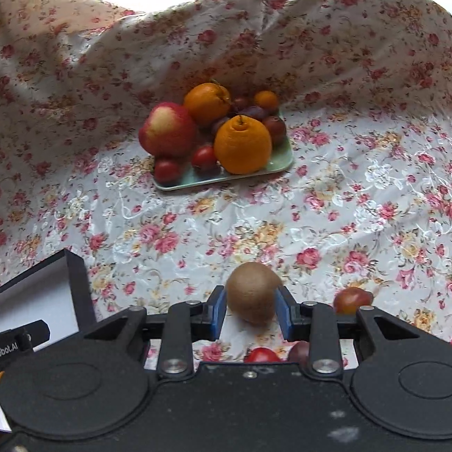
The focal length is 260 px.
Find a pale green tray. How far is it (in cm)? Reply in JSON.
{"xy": [282, 156], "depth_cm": 32.0}
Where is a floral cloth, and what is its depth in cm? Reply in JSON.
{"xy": [400, 196], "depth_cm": 28.7}
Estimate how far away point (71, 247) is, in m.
0.296
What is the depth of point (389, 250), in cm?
25.9
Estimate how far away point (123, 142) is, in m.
0.372
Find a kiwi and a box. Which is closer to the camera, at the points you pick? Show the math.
Kiwi: at (251, 284), depth ≈ 21.9 cm
Box: at (52, 292), depth ≈ 26.2 cm
Compare the depths: 21.9 < 26.2
Closer to the camera: kiwi
